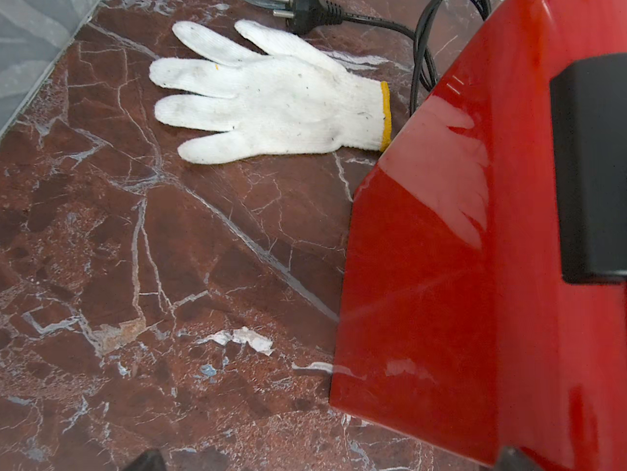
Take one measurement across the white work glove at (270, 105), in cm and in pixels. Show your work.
Actual span ~ 11.8 cm
Opposite edges: (266, 27), (273, 154)
Apparent span = sqrt((273 - 266)**2 + (154 - 27)**2) = 127 px
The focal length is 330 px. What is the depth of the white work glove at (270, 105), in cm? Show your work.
Distance from the camera = focal length * actual span / apparent span = 330 * 11.8 / 127 = 30.7 cm
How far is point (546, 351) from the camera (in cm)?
9.6
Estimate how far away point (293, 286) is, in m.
0.27
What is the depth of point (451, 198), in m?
0.15
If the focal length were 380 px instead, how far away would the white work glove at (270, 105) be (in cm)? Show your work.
Distance from the camera = focal length * actual span / apparent span = 380 * 11.8 / 127 = 35.3 cm
